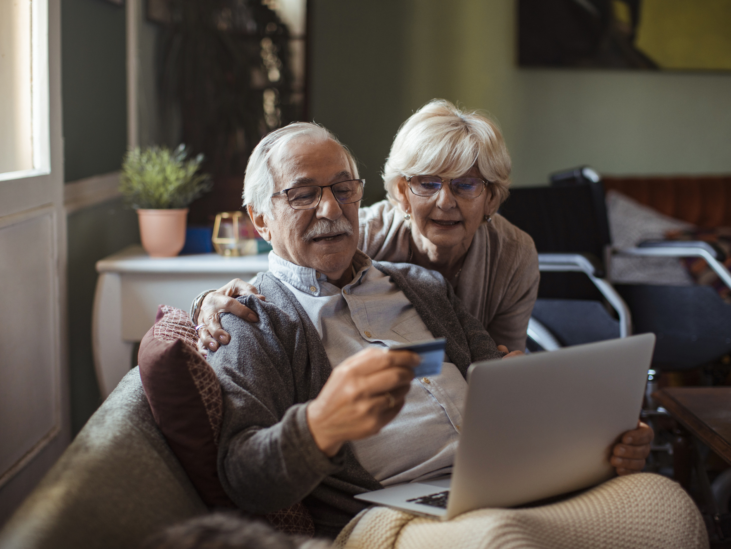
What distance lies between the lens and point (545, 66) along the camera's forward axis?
344cm

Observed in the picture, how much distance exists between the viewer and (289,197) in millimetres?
1265

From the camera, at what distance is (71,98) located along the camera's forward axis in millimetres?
2070

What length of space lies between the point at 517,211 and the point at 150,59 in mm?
1549

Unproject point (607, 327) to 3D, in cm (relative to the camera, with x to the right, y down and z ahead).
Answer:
(81, 18, 225)

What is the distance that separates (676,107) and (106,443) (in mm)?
3513

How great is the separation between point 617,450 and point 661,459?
1.39 metres

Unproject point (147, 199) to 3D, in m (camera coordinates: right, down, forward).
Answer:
(-0.70, -0.24, 2.15)

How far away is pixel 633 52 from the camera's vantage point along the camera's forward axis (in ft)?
11.3

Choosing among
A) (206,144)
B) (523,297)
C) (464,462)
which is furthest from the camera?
(206,144)

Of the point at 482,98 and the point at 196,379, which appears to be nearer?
the point at 196,379

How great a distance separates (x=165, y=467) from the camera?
0.95 meters

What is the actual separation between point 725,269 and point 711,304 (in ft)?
0.57

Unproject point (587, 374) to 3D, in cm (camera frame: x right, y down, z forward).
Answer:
(31, 14, 94)

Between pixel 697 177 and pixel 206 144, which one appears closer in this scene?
pixel 206 144

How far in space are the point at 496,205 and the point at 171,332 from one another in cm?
82

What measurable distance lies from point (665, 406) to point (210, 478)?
1.05m

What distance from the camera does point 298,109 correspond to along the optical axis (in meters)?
2.81

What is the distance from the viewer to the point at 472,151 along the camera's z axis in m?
1.47

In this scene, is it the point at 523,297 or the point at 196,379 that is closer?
the point at 196,379

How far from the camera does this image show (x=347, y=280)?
138cm

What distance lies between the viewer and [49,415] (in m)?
1.85

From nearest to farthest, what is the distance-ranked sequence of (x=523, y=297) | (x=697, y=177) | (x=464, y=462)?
(x=464, y=462)
(x=523, y=297)
(x=697, y=177)
